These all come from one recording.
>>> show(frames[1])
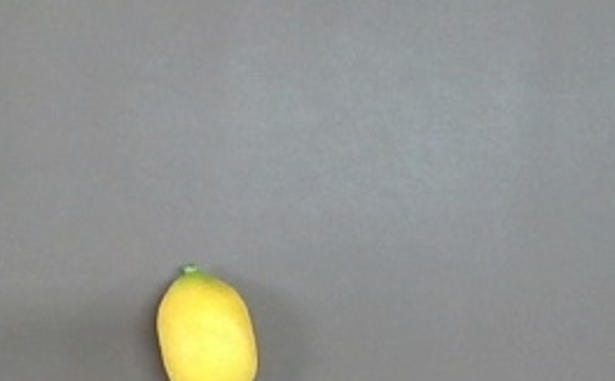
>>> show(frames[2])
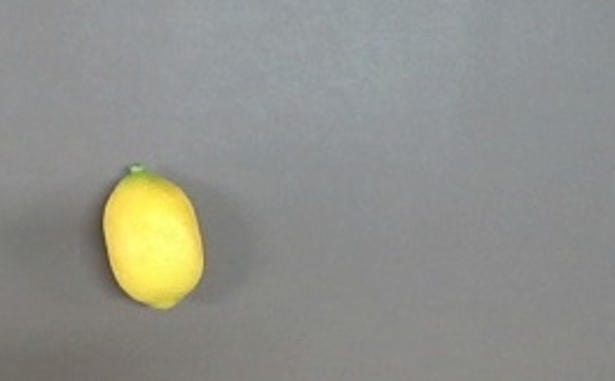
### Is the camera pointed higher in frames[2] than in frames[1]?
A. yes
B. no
B.

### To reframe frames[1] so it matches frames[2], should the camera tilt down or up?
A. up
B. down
B.

